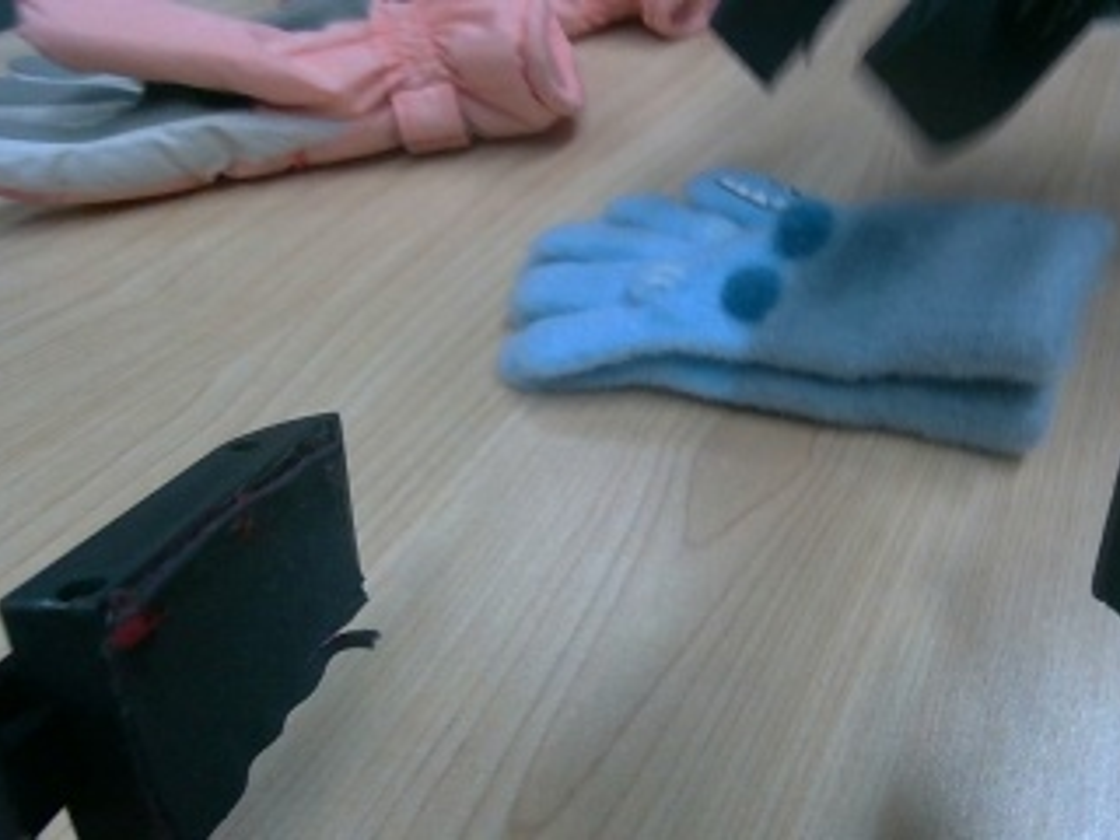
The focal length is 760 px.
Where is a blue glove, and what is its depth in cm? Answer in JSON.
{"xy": [883, 316], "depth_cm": 15.9}
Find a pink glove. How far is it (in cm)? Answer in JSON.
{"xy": [460, 61], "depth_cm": 25.0}
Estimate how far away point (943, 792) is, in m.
0.115
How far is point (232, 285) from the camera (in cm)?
22.1
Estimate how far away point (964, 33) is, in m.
0.111
